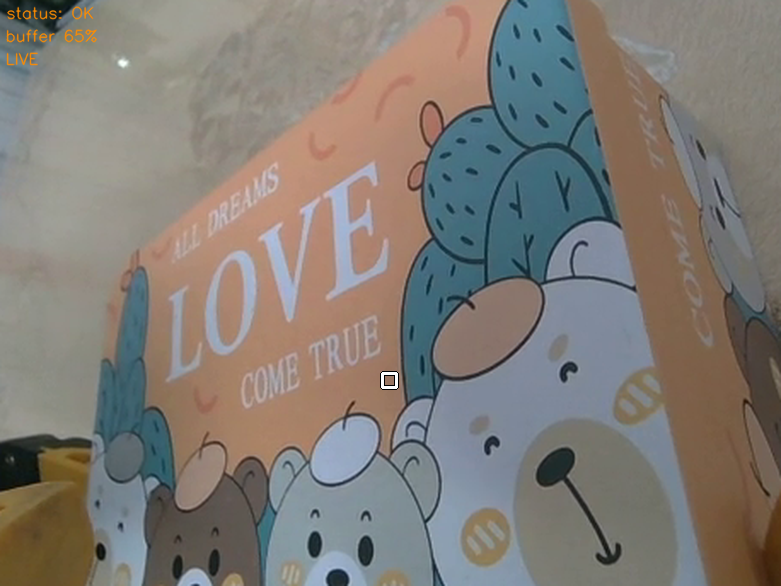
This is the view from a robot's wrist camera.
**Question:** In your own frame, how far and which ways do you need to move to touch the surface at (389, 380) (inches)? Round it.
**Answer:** Left 0 inches, then up 0 inches, then forward 1 inch.

